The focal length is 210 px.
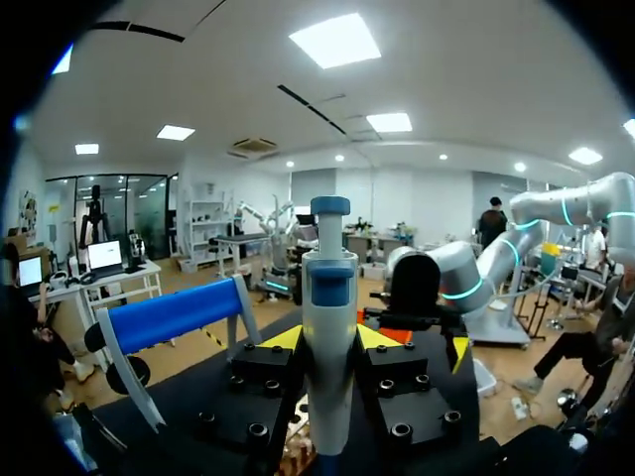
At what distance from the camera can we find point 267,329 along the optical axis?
2.202 feet

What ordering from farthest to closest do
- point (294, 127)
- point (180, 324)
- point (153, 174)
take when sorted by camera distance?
1. point (153, 174)
2. point (294, 127)
3. point (180, 324)

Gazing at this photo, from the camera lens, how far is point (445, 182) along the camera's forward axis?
4438 mm

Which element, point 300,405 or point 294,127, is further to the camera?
point 294,127

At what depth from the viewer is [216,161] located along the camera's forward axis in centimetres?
424.4

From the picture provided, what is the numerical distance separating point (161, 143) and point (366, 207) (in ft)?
16.71

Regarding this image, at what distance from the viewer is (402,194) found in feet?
16.28

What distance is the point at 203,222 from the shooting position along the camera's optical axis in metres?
3.96

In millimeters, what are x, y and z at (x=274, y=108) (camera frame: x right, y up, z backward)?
(-718, 1883, -2323)

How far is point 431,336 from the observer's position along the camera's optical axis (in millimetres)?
632

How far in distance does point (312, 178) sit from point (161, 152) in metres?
4.27

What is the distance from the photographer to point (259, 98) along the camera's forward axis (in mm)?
2018

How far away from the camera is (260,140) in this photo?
350.3 centimetres

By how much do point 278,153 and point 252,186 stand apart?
56.33 inches

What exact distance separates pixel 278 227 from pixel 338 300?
123.89 inches

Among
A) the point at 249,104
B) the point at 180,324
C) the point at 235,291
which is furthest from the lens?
the point at 249,104

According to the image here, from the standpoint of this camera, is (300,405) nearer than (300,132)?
Yes

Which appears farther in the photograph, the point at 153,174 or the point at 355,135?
the point at 153,174

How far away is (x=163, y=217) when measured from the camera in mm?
4368

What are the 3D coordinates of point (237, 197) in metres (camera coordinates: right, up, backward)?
(-2.292, 1.285, -4.925)

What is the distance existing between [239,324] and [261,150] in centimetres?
366.1

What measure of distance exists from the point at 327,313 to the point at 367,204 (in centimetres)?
554.0

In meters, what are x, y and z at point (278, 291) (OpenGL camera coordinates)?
(-0.668, -0.582, -2.768)
